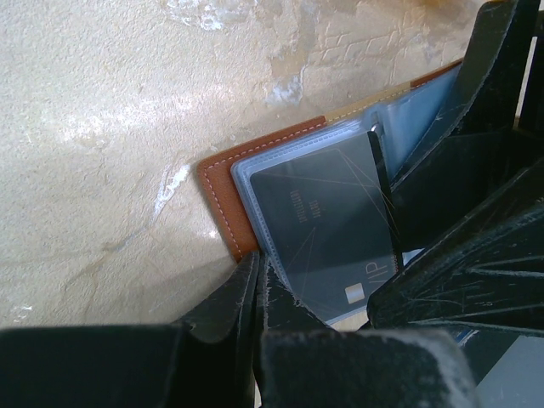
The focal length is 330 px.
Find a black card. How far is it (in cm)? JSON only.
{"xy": [324, 199], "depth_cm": 13.9}
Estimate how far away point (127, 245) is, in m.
0.125
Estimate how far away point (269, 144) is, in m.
0.137
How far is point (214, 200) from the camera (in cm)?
13.8
